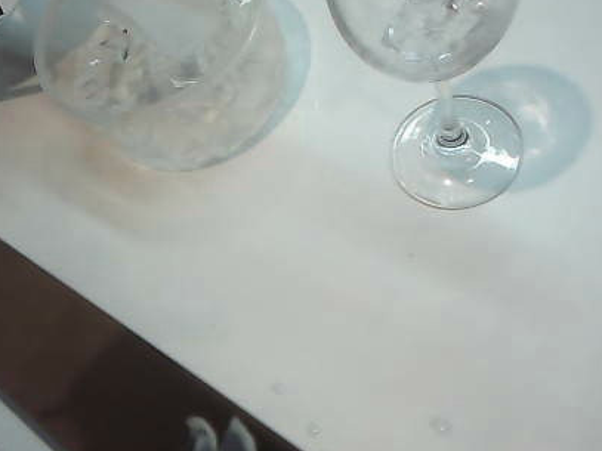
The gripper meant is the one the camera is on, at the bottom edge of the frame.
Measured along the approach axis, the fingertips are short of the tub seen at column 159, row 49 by 14.6 in.
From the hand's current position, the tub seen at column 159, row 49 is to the left.
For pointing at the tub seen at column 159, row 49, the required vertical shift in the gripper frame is down.
